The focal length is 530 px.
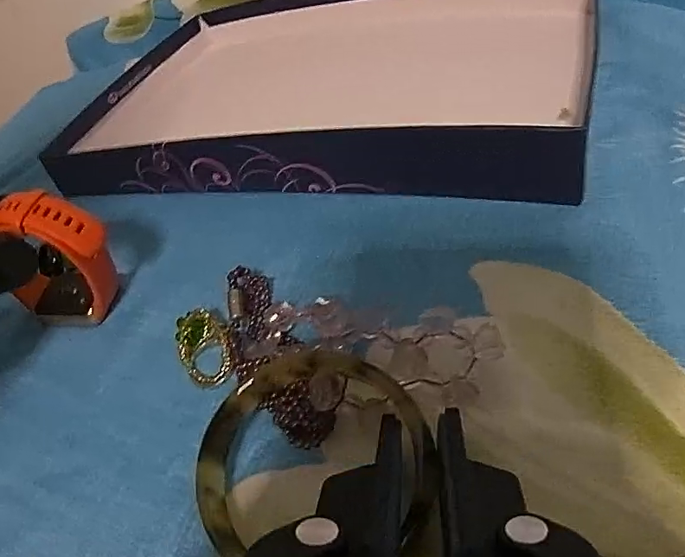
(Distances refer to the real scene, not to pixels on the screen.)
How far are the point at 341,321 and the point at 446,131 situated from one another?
7.1cm

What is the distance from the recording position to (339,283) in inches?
6.90

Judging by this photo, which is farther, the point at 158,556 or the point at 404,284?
the point at 404,284

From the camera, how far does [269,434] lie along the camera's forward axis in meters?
0.144

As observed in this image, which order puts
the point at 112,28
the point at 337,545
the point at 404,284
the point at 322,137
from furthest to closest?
1. the point at 112,28
2. the point at 322,137
3. the point at 404,284
4. the point at 337,545

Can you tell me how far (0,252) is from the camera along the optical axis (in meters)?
0.173

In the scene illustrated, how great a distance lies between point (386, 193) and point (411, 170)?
0.016m

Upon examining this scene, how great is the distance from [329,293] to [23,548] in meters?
0.139

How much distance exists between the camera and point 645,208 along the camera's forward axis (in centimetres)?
15.7

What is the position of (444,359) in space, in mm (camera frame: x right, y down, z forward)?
(28, 22, 142)

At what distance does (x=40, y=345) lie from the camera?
0.677ft

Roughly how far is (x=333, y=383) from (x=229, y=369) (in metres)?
0.044

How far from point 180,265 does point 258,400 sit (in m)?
0.090

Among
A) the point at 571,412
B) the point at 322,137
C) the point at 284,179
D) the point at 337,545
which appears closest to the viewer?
the point at 337,545

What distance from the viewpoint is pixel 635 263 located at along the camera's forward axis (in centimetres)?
14.4

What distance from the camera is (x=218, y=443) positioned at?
139mm

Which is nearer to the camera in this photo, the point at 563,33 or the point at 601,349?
the point at 601,349

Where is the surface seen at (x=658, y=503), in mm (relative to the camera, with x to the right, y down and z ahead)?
(69, 50, 94)

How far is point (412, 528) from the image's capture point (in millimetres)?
110

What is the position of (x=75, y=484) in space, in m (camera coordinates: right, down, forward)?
(-0.091, 0.066, 0.150)

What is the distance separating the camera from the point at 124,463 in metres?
0.151

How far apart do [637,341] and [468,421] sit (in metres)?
0.051

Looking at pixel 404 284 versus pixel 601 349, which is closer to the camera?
pixel 601 349
